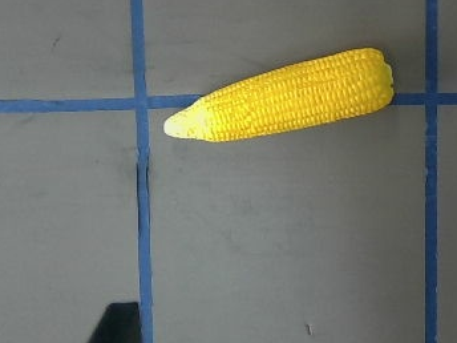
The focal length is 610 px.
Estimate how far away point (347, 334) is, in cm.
52.0
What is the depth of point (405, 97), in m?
0.507
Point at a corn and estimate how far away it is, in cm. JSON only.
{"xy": [347, 84], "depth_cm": 46.1}
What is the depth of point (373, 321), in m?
0.519
